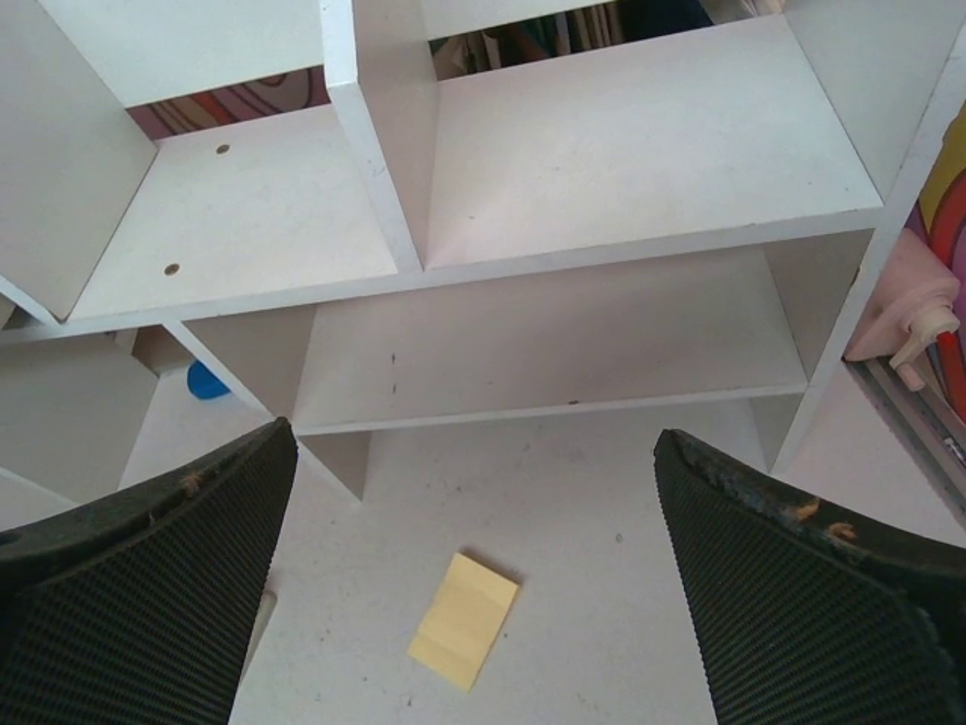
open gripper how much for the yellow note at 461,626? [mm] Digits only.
50
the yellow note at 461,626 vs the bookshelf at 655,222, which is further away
yellow note
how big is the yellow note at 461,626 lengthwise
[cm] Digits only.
7.4
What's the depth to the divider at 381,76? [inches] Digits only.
8.5
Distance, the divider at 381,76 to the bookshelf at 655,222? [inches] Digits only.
4.8
